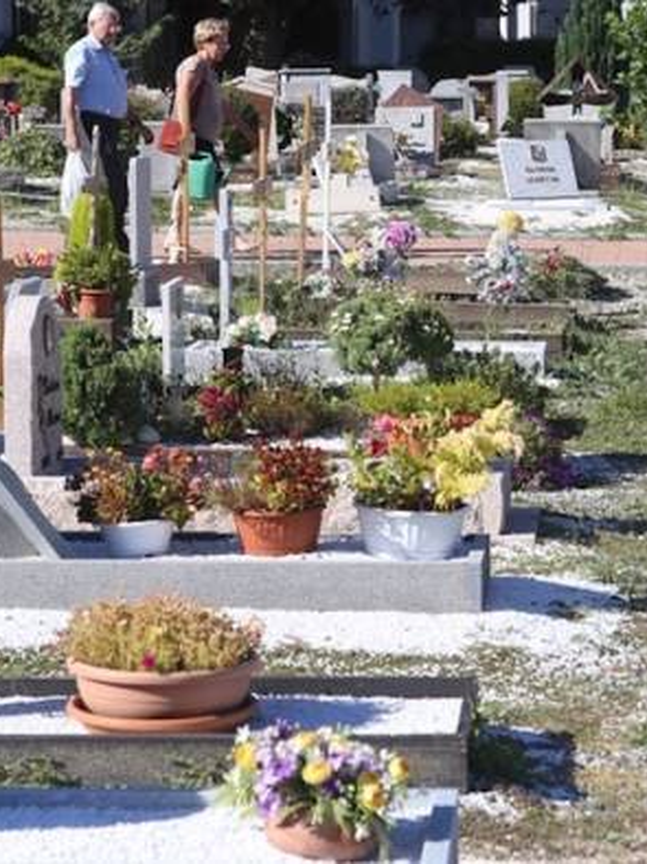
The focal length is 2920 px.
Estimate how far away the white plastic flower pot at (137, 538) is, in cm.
1207.0
